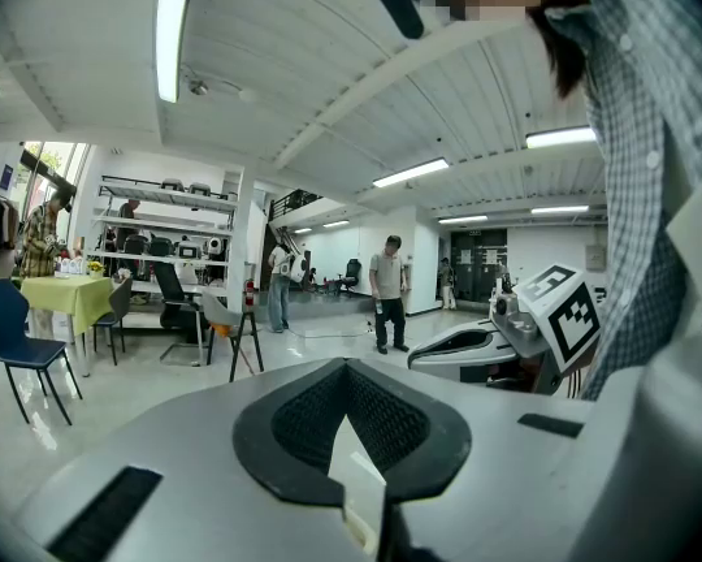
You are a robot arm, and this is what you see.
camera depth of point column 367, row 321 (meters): 3.94
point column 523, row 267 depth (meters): 4.53
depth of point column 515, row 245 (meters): 4.66
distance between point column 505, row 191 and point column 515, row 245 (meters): 2.25
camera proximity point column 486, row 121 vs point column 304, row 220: point column 486, row 121
